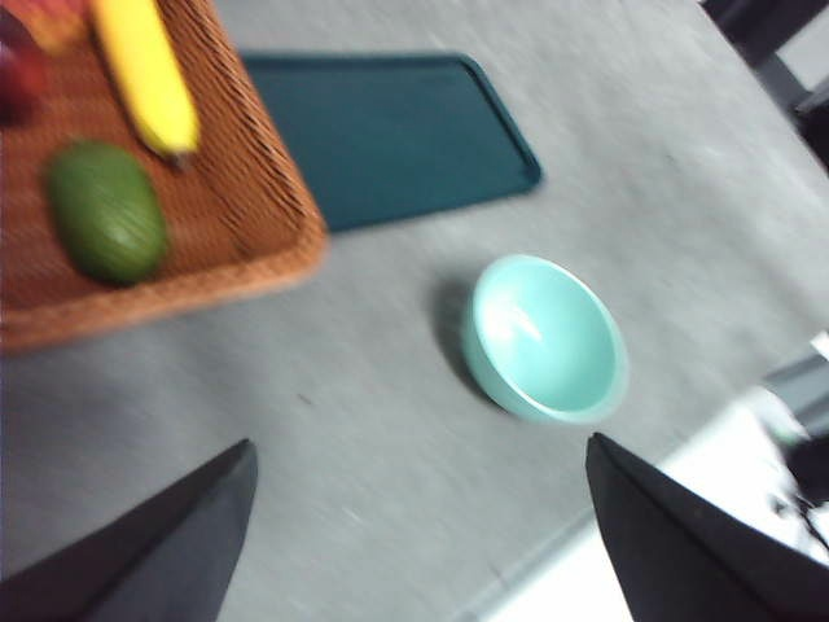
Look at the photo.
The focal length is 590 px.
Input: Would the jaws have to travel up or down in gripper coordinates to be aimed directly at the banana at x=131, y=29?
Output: up
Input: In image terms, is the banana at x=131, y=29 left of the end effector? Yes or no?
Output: Yes.
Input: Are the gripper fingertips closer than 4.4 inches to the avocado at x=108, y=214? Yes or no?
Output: No.
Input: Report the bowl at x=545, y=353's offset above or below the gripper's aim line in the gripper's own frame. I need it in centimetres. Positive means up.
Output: -11.9
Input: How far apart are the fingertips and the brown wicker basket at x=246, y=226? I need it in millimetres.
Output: 291
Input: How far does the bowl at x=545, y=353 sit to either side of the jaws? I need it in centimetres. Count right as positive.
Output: 9.4
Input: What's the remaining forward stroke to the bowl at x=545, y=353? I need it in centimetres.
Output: 31.2
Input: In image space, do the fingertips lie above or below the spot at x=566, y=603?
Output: Above.
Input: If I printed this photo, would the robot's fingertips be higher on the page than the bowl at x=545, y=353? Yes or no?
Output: No.
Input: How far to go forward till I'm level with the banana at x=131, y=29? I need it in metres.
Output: 0.299
